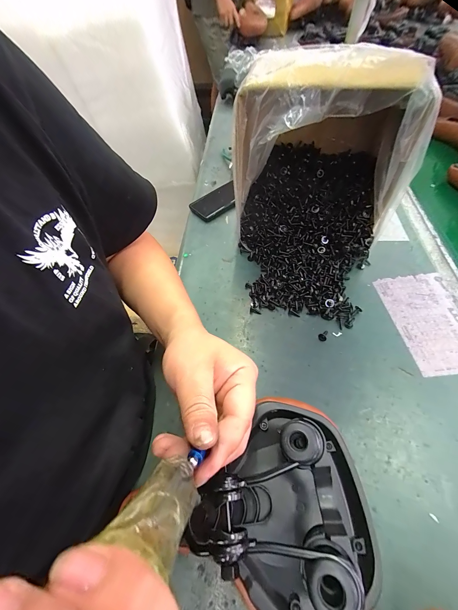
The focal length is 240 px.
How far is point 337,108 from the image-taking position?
1.113 feet

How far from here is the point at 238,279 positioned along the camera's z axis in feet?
1.555

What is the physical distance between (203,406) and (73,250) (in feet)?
0.540

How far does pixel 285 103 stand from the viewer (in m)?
0.312

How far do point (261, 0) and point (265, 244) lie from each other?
6.126 ft

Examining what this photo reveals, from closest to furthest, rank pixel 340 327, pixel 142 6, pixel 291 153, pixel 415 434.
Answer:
pixel 415 434, pixel 340 327, pixel 291 153, pixel 142 6

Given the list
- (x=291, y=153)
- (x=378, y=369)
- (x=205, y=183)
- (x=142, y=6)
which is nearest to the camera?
(x=378, y=369)

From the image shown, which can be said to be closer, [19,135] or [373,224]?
[19,135]

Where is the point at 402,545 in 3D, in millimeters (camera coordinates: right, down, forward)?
(180, 250, 253)

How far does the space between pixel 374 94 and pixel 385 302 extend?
11.83 inches

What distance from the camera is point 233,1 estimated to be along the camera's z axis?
136.4 cm

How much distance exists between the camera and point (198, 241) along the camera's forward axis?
544 mm

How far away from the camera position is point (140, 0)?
0.978 meters

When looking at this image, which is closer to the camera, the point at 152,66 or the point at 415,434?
the point at 415,434

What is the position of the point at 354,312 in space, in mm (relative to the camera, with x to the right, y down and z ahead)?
(211, 12, 408)

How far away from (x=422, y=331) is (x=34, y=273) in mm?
496

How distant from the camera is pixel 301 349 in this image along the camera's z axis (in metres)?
0.387

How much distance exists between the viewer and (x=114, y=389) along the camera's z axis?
25.0cm

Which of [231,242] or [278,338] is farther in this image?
[231,242]

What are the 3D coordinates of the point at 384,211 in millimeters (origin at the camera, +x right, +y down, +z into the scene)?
(270, -162, 421)

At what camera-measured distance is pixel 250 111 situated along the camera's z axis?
345 millimetres

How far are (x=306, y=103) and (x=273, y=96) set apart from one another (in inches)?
1.71

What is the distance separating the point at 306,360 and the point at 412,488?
18.4cm
